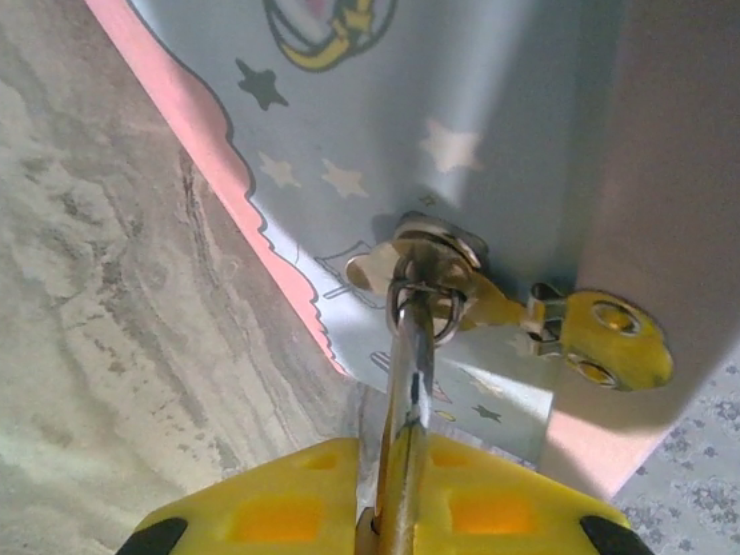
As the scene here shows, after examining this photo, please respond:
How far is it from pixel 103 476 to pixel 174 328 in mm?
27

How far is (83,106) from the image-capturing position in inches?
2.53

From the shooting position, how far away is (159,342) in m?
0.088

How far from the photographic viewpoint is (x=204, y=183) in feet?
0.280

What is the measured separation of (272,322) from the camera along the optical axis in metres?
0.115

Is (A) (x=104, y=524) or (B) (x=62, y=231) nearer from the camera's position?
(B) (x=62, y=231)

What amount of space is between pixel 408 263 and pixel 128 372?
50 millimetres

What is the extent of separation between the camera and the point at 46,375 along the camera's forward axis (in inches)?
2.84

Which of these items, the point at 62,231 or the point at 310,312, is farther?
the point at 310,312

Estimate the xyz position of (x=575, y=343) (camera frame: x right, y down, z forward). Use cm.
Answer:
(2.6, 0.8, 6.5)

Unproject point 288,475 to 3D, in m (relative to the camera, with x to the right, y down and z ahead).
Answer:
(-0.012, 0.028, 0.075)

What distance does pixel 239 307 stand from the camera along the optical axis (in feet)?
0.339

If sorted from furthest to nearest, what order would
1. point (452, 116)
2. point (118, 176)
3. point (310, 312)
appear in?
point (310, 312), point (118, 176), point (452, 116)

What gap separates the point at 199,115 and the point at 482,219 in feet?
0.130

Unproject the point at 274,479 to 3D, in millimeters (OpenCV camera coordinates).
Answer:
(-14, 28, 74)

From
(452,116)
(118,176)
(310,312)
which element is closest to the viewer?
(452,116)

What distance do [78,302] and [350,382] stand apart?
98 mm

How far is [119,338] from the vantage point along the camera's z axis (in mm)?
81

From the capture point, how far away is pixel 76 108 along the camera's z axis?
64mm

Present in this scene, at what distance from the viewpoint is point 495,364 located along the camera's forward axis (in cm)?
8.3

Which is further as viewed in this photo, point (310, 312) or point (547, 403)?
point (310, 312)
